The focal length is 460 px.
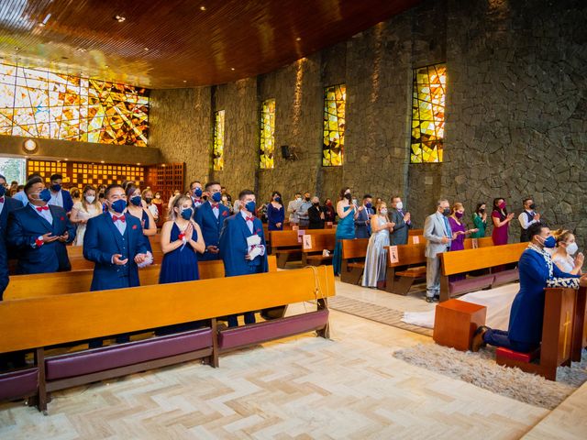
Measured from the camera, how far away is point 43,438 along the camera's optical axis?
2762mm

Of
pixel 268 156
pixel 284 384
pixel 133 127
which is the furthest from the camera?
pixel 133 127

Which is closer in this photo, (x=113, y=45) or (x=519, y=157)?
(x=519, y=157)

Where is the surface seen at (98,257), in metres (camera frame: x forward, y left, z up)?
(3.75, 1.60, -0.31)

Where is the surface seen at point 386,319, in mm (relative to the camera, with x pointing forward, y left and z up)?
(5805, -1184, -1265)

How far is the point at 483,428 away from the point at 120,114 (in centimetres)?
2237

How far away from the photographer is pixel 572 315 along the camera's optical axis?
4246 mm

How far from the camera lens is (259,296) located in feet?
14.1

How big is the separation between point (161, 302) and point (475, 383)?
8.76ft

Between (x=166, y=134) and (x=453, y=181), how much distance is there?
50.0ft

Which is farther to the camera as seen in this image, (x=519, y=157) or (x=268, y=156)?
(x=268, y=156)

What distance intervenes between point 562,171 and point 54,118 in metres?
19.6

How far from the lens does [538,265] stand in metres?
4.04

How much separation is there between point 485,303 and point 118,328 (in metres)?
4.69

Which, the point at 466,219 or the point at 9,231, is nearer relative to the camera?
the point at 9,231

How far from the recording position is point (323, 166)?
15039 mm

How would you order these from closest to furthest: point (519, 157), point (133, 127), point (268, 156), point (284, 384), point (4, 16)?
point (284, 384) → point (519, 157) → point (4, 16) → point (268, 156) → point (133, 127)

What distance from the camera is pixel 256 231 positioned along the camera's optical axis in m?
4.83

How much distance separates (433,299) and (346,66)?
9.28 metres

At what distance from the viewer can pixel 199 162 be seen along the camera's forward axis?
20.4 metres

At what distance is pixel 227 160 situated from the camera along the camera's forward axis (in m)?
19.0

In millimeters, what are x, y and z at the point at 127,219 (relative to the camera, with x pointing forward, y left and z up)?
(4051, 1469, 4)

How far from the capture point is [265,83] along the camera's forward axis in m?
17.4
